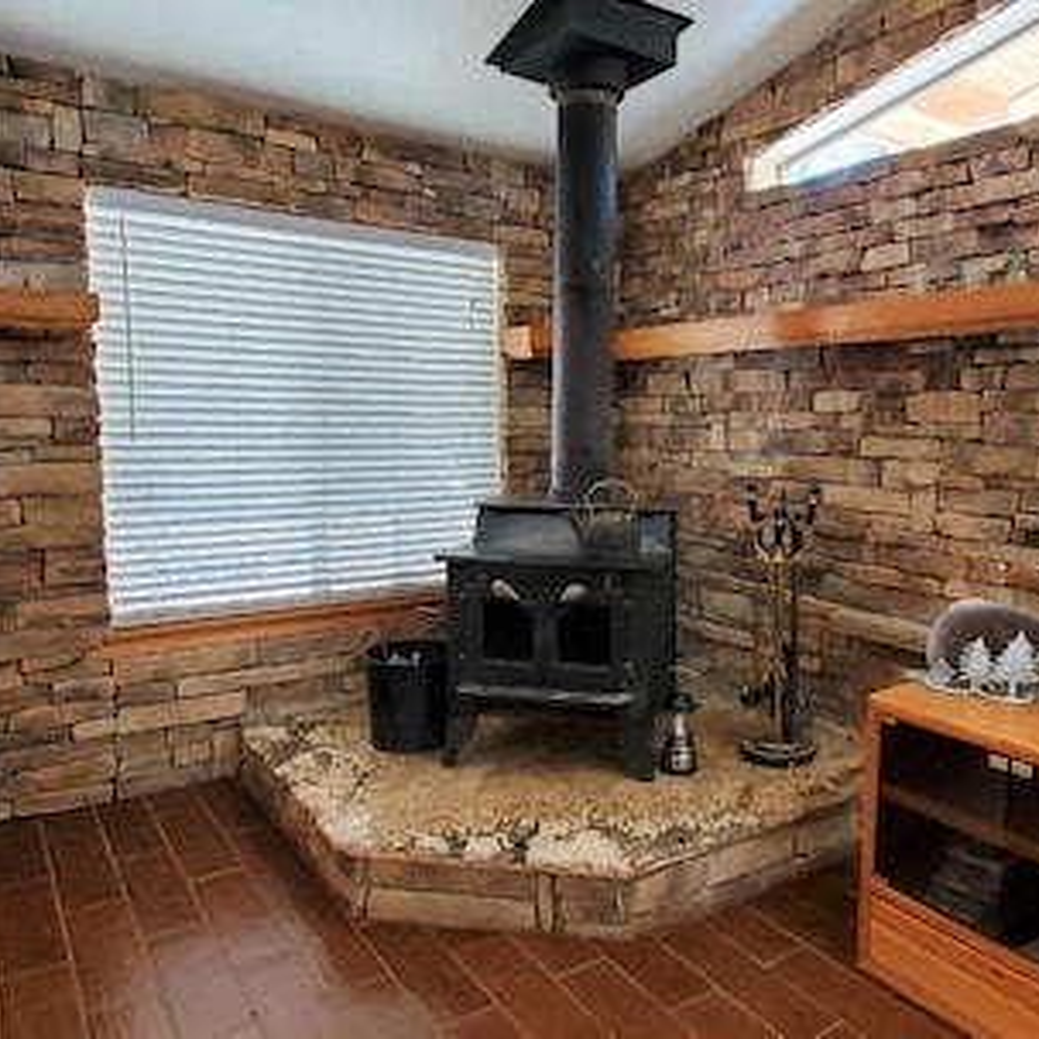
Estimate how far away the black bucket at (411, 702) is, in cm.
302.7
